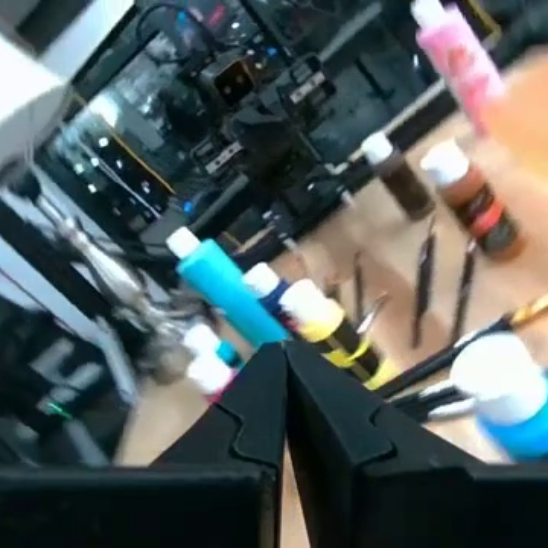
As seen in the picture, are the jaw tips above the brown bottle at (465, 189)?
no
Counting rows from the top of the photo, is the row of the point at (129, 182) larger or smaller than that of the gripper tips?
smaller
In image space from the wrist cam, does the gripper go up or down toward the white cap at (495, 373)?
down
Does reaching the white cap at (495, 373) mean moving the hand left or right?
right
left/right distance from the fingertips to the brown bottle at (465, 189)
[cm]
right by 15
